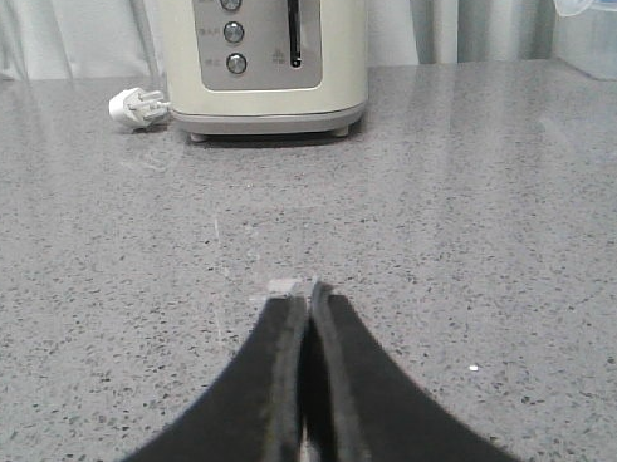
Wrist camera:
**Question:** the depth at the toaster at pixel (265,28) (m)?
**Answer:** 0.398 meters.

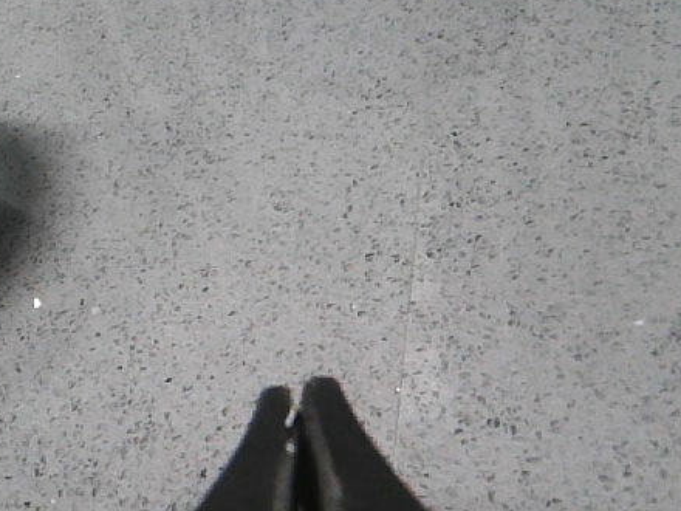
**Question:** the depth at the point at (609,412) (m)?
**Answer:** 0.231 meters.

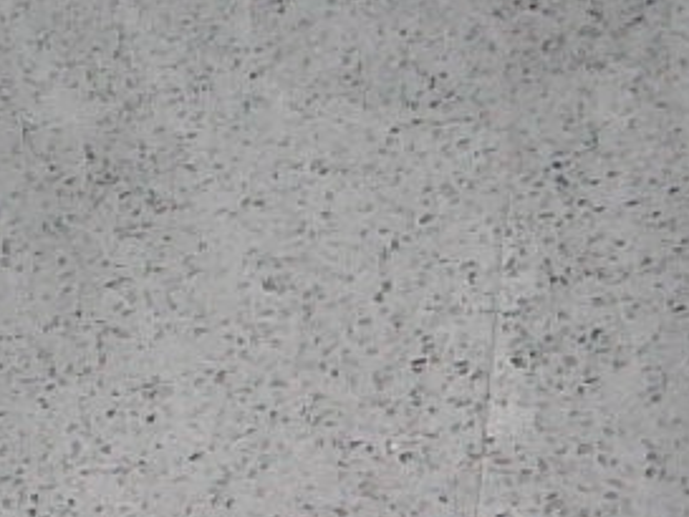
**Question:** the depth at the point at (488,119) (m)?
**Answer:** 0.325 meters.

